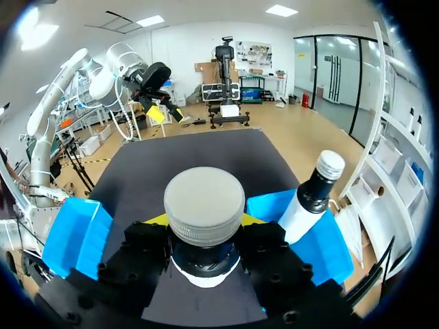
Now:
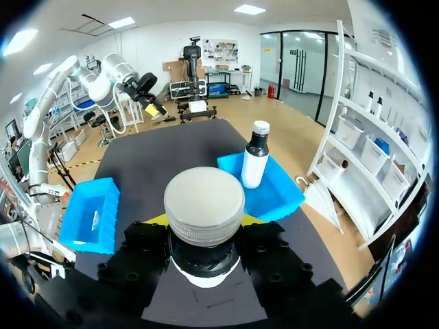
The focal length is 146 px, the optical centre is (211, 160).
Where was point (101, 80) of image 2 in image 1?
[104, 74]
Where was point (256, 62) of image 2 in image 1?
[290, 68]
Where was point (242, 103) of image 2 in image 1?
[276, 111]
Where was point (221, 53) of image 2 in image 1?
[255, 56]
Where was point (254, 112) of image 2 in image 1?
[288, 120]
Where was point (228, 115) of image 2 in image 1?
[261, 122]
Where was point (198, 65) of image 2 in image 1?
[231, 67]
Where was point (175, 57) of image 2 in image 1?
[208, 58]
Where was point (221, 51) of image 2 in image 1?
[255, 55]
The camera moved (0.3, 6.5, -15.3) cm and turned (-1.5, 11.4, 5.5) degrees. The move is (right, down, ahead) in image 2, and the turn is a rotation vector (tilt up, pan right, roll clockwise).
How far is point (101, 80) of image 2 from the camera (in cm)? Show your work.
Same point in image 1: (104, 74)
Lens distortion: too large to triangulate
Depth by eye ≈ 37.9 cm
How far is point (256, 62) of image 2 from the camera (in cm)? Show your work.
Same point in image 1: (290, 68)
Lens distortion: too large to triangulate
Depth by eye ≈ 392.0 cm
